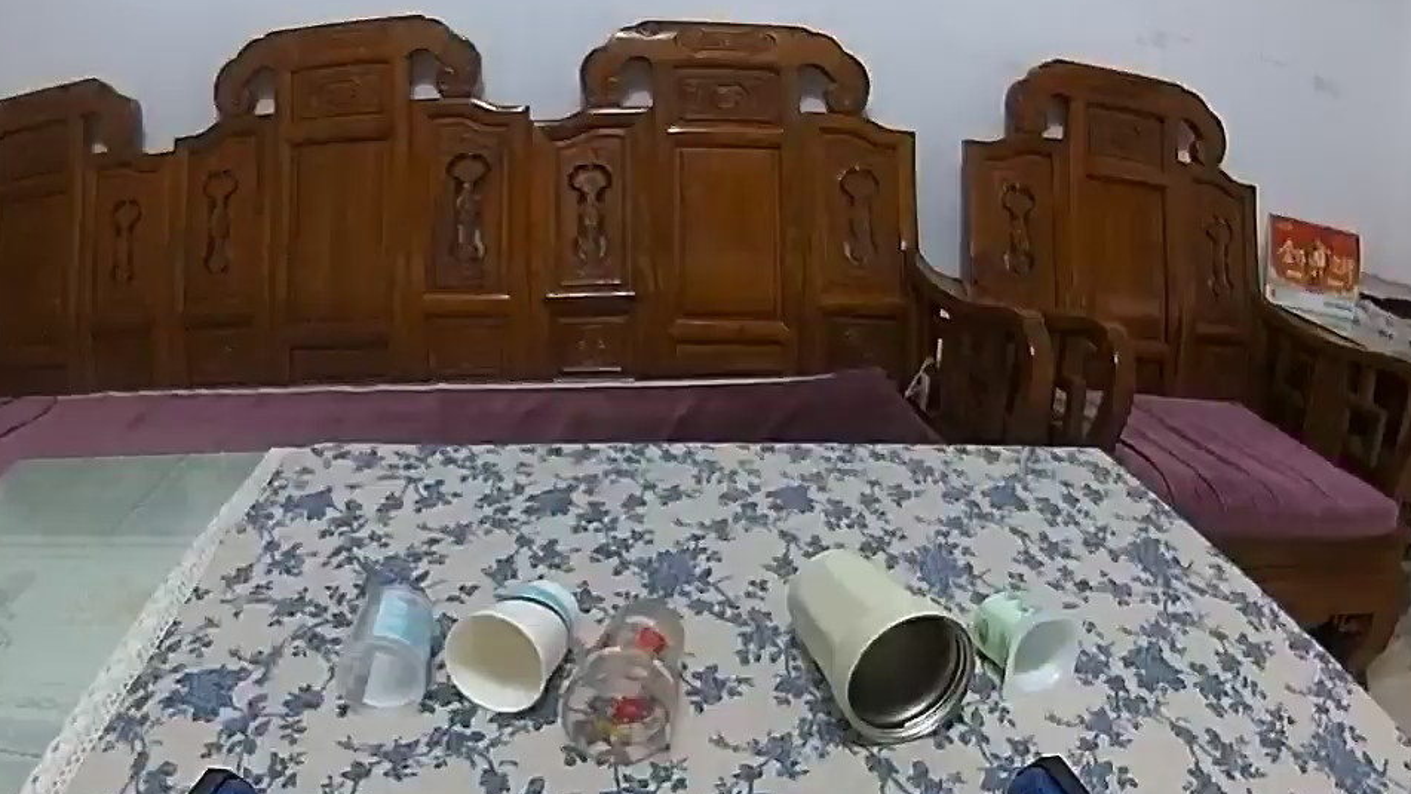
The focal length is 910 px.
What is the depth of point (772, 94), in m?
1.529
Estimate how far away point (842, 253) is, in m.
1.594
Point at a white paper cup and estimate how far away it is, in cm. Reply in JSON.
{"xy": [506, 647], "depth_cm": 57.3}
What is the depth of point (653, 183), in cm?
157.0
